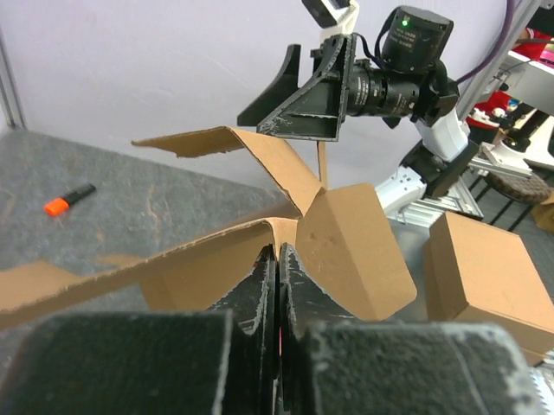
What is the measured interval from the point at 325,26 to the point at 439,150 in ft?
1.099

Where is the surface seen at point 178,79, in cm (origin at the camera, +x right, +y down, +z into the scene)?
(-23.1, -28.9, 75.6)

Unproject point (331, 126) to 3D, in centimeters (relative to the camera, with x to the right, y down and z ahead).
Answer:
(5.1, -8.4, 34.5)

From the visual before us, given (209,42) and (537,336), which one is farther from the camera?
(209,42)

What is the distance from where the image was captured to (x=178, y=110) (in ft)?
2.628

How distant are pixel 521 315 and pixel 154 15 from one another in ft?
2.893

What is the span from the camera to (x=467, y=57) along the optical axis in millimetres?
687

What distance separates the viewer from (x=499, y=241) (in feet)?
2.363

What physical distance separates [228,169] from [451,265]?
558mm

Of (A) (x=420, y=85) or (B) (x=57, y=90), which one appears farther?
(B) (x=57, y=90)

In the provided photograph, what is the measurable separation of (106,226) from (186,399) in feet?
2.342

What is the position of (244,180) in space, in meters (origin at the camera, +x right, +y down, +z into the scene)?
(-0.098, -0.075, 0.895)

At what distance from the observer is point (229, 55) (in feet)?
2.352

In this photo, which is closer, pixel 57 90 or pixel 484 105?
pixel 57 90

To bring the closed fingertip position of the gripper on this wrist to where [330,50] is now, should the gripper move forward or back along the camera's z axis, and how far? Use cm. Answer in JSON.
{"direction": "forward", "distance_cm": 17.4}

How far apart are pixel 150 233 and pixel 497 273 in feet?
2.222

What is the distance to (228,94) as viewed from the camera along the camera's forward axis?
30.34 inches

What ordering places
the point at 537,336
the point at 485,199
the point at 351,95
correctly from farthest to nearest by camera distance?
1. the point at 485,199
2. the point at 537,336
3. the point at 351,95

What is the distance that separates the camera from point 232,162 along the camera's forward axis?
86.7cm

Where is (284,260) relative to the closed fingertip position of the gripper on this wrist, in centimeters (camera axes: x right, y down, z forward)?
(0.3, 0.0, -3.0)

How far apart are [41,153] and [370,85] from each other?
75.6 centimetres

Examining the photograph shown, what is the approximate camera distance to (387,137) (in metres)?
0.822

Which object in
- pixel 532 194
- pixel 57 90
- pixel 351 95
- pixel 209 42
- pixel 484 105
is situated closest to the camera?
pixel 351 95

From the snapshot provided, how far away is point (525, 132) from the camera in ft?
4.032

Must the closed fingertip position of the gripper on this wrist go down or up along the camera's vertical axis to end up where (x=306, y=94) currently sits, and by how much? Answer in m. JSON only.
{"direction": "up", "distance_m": 0.130}

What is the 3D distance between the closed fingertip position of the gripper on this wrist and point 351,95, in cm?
27.7

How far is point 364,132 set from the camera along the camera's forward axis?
0.817 meters
